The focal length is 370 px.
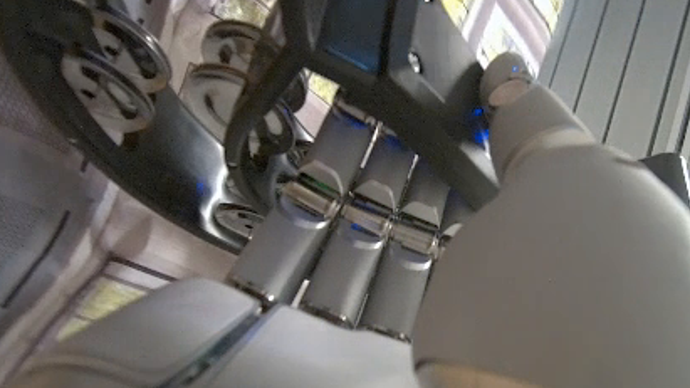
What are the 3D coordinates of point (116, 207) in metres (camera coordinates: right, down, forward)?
(-0.288, 0.022, 0.553)

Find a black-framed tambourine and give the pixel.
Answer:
[123, 88]

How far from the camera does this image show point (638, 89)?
141.1 centimetres

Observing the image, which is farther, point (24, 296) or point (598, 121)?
point (598, 121)

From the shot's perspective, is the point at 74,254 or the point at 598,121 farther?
the point at 598,121

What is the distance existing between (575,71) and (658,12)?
1.257 ft

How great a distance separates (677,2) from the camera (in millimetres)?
1430

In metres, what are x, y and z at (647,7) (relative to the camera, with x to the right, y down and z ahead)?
(1.359, -0.779, 1.554)

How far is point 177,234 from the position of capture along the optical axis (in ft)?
1.84

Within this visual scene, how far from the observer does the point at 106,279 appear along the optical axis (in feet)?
1.74

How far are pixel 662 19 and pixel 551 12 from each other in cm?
105.0

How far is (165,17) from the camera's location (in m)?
0.55

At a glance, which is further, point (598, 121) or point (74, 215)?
point (598, 121)

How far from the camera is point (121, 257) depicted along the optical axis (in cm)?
54.4

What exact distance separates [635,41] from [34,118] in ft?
6.57

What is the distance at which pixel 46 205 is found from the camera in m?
0.54

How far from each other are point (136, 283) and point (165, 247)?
0.172 ft

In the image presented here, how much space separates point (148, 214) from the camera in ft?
1.86
